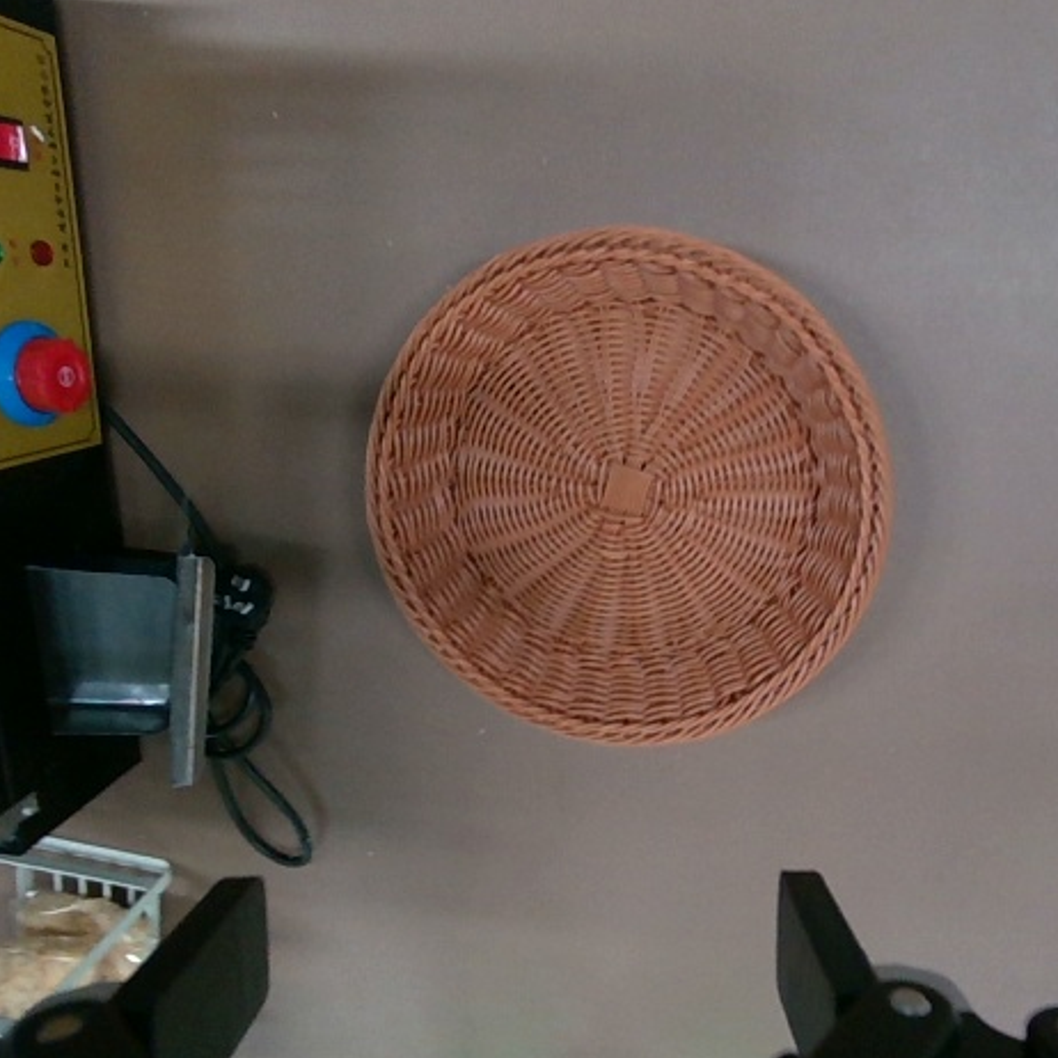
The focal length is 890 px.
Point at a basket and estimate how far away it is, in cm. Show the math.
Pixel: (628, 463)
Endpoints: (367, 486), (889, 486)
Size in the image = 889 - 367 = 522 px
Real size ≈ 29.3 cm
Depth = focal length × real size / size in the image = 890 × 29.3 / 522 = 50.0 cm
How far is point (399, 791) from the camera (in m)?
0.62
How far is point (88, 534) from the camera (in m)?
0.56
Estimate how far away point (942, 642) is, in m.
0.55
